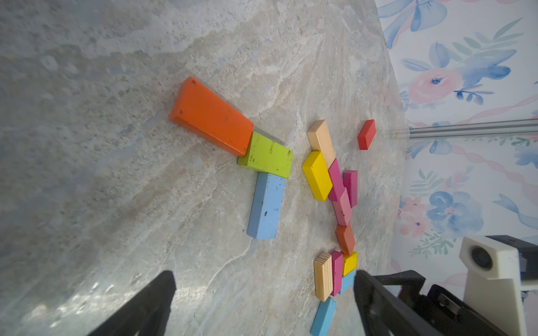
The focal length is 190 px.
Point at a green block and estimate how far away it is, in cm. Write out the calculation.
Location: (268, 158)
Endpoints: (262, 171), (272, 141)
Size in pixels = √((272 − 262)² + (171 − 141)²) = 32 px
Physical size ≈ 2.9 cm
Distance = focal length × physical size / size in pixels = 190 × 2.9 / 32 = 17.2 cm
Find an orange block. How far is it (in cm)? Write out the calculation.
Location: (200, 112)
Endpoints: (177, 96), (250, 137)
Size in pixels = √((250 − 177)² + (137 − 96)²) = 84 px
Physical size ≈ 6.0 cm
Distance = focal length × physical size / size in pixels = 190 × 6.0 / 84 = 13.6 cm
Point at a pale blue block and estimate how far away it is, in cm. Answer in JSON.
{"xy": [346, 281], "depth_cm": 33.4}
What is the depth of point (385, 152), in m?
0.50
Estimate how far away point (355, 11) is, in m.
0.32
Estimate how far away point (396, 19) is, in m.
0.42
